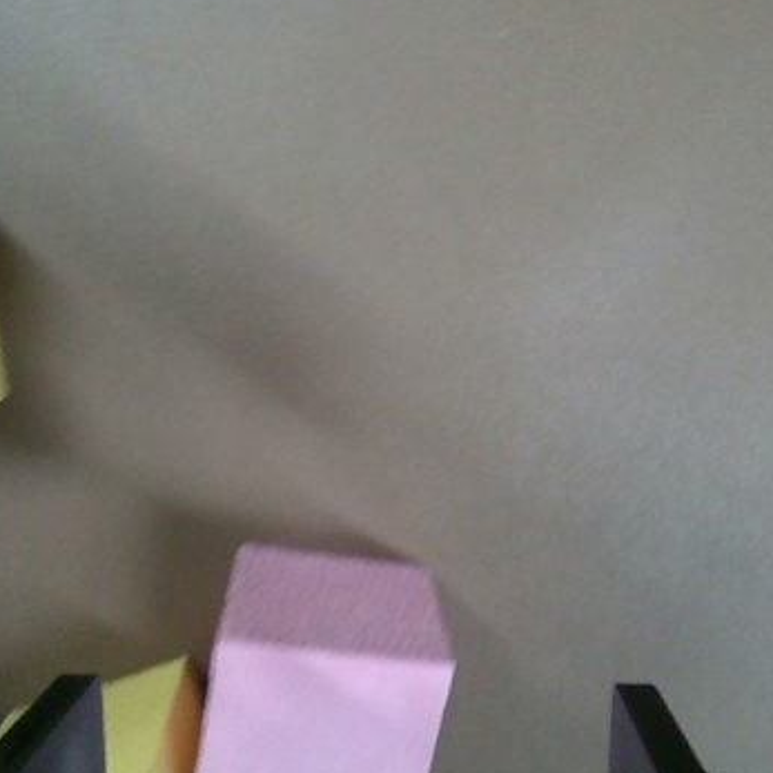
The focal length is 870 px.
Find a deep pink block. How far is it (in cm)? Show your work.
Location: (333, 664)
Endpoints: (208, 696), (437, 729)
Size in the image = sqrt((437 - 208)^2 + (729 - 696)^2) = 231 px
Actual size: about 5.8 cm
Depth = focal length * actual size / size in the image = 870 * 5.8 / 231 = 21.8 cm
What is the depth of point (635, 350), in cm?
26.4
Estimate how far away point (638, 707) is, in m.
0.139
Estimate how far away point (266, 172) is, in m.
0.242
